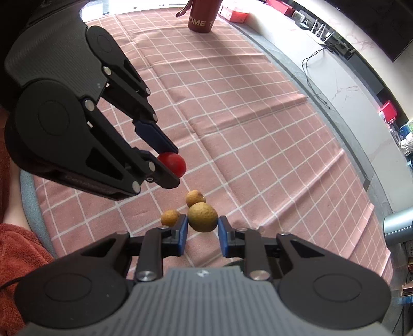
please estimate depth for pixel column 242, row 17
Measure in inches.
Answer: 53.9 inches
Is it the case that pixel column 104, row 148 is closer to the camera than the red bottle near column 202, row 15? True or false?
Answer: True
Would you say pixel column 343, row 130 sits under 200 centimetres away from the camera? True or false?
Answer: True
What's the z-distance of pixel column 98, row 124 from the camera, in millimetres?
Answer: 87 millimetres
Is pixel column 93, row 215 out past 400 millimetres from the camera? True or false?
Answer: False
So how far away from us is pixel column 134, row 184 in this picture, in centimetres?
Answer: 10.4 centimetres
